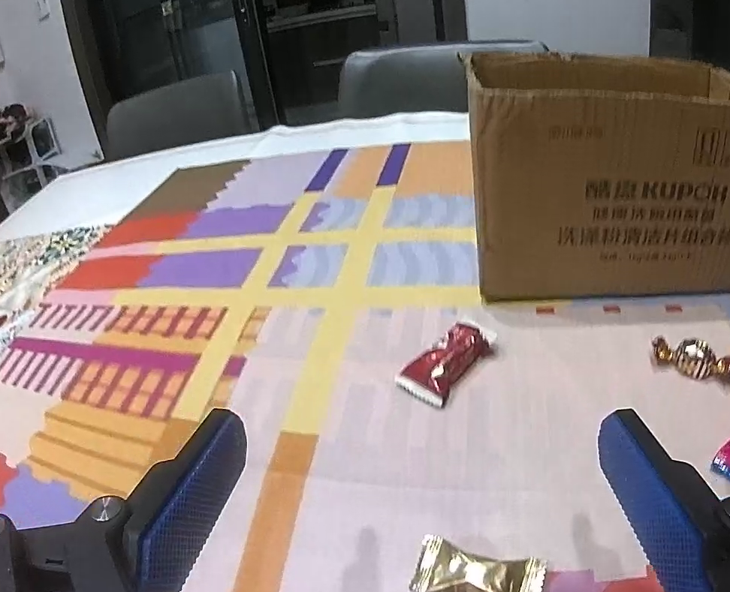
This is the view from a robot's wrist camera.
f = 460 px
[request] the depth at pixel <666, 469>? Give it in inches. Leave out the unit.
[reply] 2.8
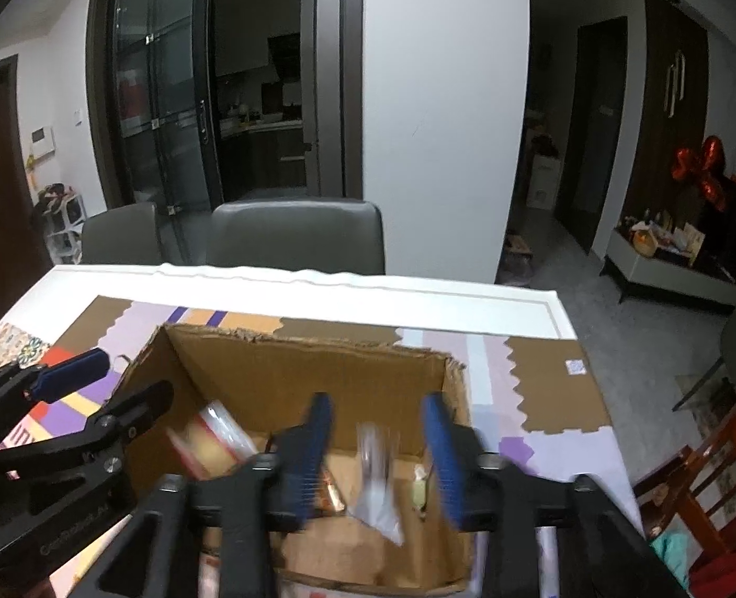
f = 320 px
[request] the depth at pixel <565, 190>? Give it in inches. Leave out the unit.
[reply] 104.6
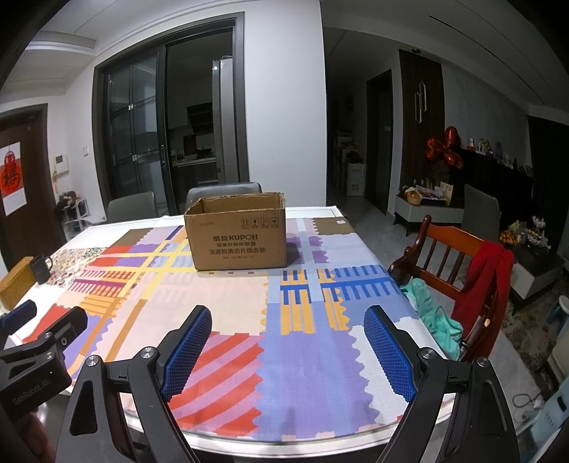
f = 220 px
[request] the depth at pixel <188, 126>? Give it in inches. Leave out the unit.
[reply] 127.6
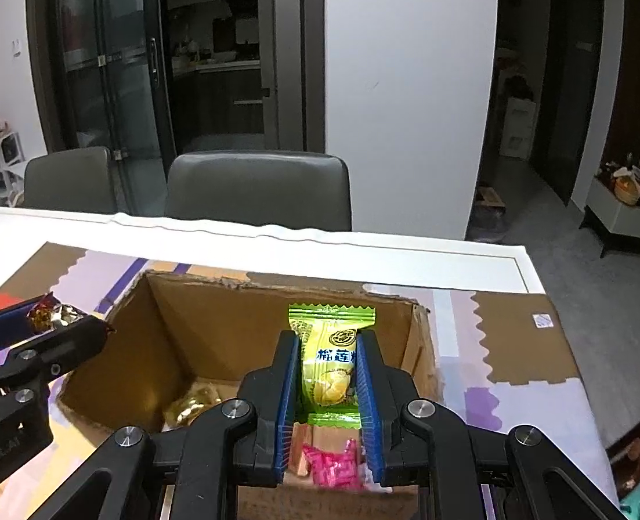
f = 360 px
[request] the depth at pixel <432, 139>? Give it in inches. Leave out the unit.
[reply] 47.8
